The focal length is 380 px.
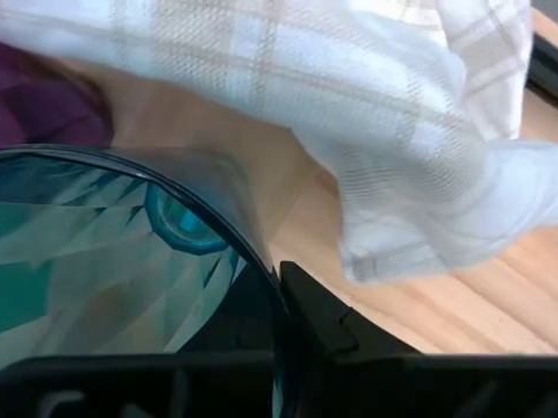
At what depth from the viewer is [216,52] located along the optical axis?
3.65 inches

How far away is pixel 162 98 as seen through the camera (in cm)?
22.7

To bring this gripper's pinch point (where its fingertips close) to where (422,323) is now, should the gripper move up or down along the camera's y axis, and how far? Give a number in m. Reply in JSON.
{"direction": "down", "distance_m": 0.069}

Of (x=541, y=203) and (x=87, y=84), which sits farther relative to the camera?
(x=87, y=84)

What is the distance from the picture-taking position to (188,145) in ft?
0.759

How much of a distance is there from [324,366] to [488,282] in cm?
27.2

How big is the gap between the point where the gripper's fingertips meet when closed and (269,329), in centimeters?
4.3

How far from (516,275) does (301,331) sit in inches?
10.75

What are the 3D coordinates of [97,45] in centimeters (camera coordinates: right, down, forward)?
(-4.8, -4.3, 9.5)

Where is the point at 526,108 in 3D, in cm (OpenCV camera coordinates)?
(16.5, -6.8, 26.7)

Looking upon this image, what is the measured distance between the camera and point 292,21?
87mm

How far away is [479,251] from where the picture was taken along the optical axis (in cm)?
15.9

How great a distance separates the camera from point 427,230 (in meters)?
0.156

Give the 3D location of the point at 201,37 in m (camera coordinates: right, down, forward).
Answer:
(-0.019, -0.043, 0.092)

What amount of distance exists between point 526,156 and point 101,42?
0.135 metres

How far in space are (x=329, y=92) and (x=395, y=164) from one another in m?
0.031

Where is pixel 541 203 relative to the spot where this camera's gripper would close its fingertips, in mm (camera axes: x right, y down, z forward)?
(94, -21, 35)

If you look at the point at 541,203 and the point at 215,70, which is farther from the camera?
the point at 541,203

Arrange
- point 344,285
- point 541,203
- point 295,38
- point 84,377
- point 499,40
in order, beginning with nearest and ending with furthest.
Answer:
point 84,377
point 295,38
point 541,203
point 499,40
point 344,285

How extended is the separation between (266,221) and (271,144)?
4.8 cm

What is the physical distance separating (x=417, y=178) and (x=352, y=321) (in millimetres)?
55

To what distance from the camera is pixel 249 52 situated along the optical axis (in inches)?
3.59

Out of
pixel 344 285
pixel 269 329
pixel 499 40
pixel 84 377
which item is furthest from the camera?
pixel 344 285

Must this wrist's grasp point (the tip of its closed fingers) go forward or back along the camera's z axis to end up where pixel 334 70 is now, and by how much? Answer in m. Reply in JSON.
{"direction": "back", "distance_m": 0.019}

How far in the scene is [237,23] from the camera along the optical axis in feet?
0.290

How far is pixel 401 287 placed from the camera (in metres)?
0.292

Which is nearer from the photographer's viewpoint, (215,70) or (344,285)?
(215,70)
